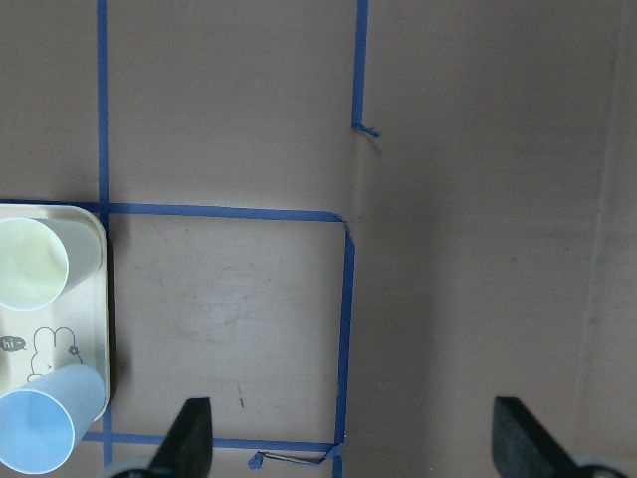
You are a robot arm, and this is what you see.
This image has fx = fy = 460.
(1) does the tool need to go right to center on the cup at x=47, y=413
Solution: No.
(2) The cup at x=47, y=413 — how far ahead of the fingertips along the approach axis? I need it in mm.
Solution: 276
